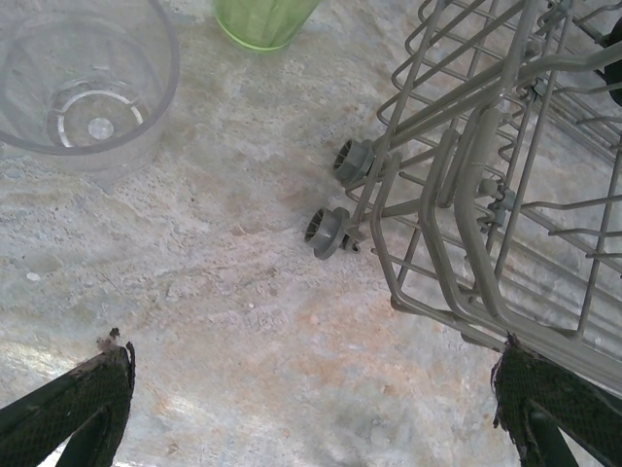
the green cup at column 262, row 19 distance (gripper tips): 20.6 cm
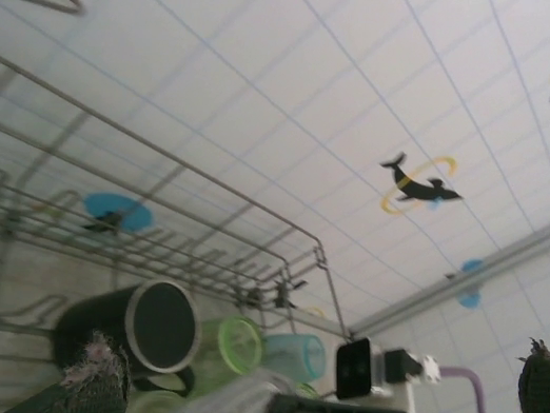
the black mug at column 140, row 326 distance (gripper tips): 27.8 cm
